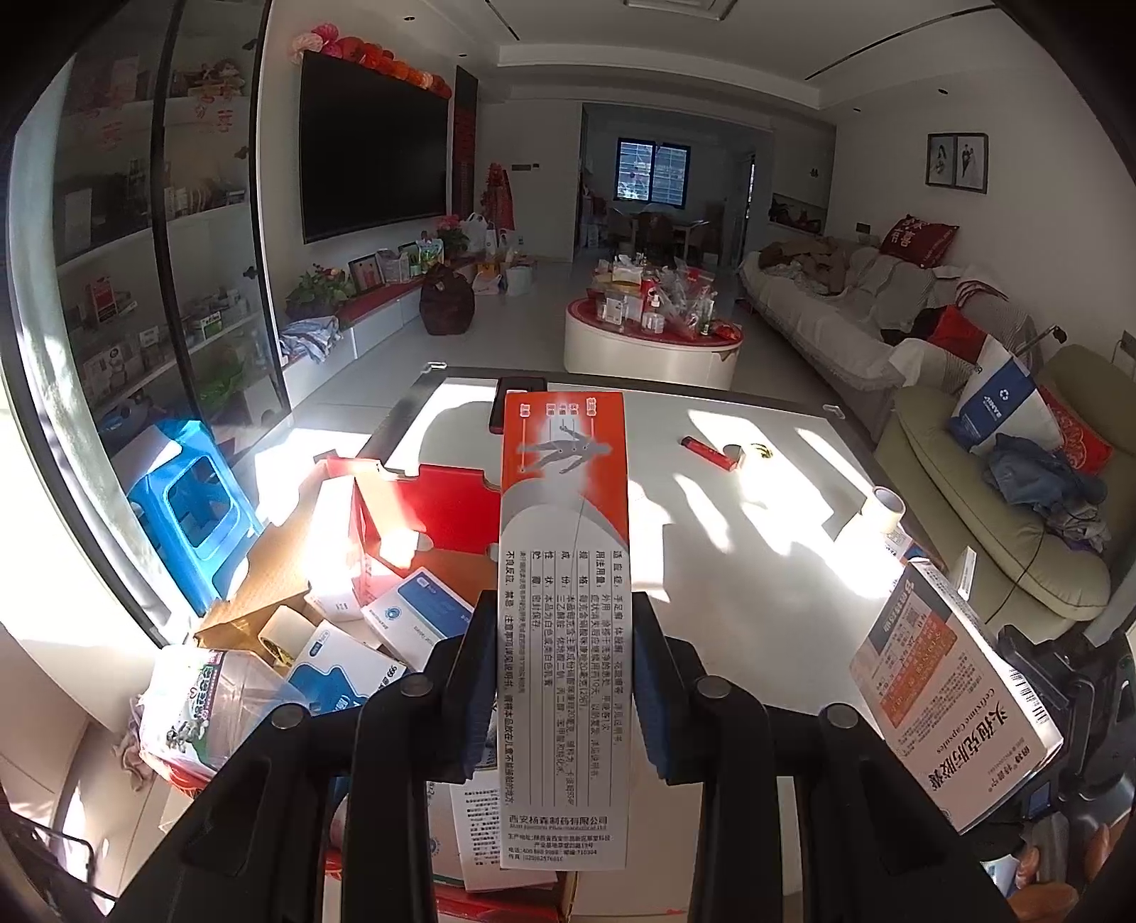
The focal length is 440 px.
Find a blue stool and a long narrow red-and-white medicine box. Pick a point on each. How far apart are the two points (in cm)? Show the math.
Blue stool: at (192, 498), depth ≈ 99.7 cm
Long narrow red-and-white medicine box: at (565, 569), depth ≈ 10.6 cm
Offset across the image ≈ 114.8 cm
Depth offset = 99.7 - 10.6 = 89.1 cm
Distance = √(offset across the image² + depth offset²) = √(114.8² + 89.1²) = 145.3 cm
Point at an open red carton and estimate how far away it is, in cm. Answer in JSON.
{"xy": [434, 498], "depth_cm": 35.0}
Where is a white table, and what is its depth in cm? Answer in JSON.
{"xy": [746, 512], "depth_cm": 45.7}
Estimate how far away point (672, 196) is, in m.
5.173
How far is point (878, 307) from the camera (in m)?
2.028
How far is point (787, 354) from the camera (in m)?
2.576
